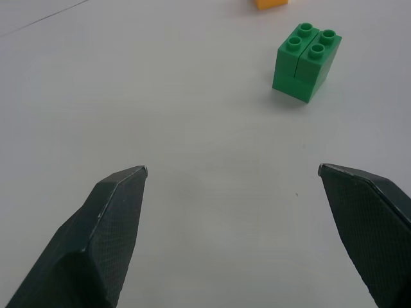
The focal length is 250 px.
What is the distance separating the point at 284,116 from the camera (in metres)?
0.184

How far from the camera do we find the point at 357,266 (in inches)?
2.96

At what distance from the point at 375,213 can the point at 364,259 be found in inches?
0.58

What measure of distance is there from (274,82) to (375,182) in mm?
137

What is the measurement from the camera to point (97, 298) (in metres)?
0.061

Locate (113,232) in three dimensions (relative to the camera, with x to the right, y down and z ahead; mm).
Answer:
(-24, 21, 67)

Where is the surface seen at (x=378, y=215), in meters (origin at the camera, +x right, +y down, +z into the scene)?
(0.047, 0.016, 0.068)

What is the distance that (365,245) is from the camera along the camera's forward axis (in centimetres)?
7.2

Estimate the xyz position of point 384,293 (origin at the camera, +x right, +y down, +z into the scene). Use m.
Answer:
(0.047, 0.036, 0.065)

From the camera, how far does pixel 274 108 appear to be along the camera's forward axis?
18.9 centimetres

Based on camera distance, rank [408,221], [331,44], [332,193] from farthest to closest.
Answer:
1. [331,44]
2. [332,193]
3. [408,221]

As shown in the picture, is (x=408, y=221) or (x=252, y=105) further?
(x=252, y=105)

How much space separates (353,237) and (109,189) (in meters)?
0.075

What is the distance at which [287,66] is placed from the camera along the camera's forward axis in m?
0.177

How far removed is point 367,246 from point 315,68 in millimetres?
127

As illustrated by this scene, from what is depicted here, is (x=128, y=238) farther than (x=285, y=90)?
No

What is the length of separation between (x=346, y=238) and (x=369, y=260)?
0.038ft

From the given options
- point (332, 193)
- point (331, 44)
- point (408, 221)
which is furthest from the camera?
point (331, 44)

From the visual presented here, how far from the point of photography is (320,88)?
0.628ft

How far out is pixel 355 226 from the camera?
0.077 meters

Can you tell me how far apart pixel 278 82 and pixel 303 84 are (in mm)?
20

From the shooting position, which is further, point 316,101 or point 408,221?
point 316,101

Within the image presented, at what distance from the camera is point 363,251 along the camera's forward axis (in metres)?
0.073
